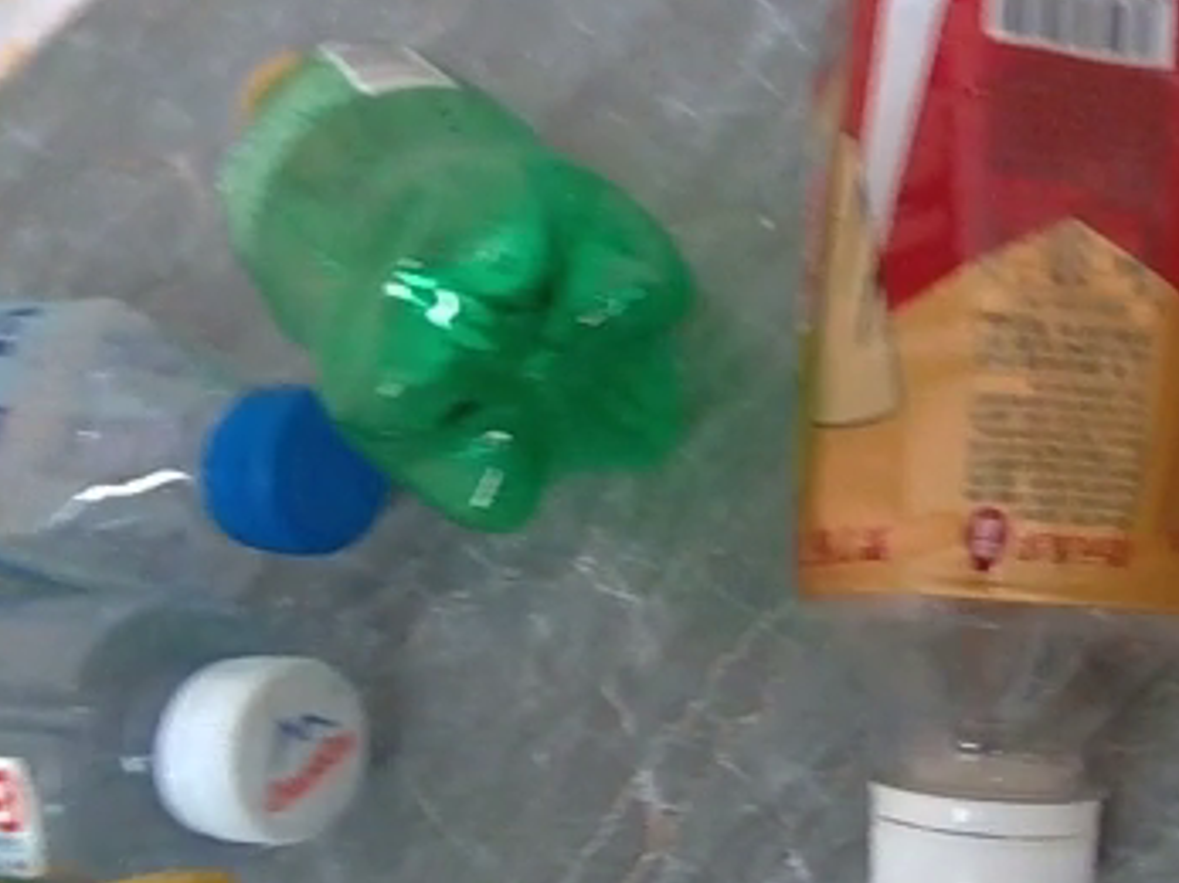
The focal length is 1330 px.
Carrying the blue cap at (283,483) to the green plastic bottle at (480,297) means a horizontal move to the right in the frame.
Sliding the blue cap at (283,483) over to the green plastic bottle would move it in the image in this vertical direction: up.
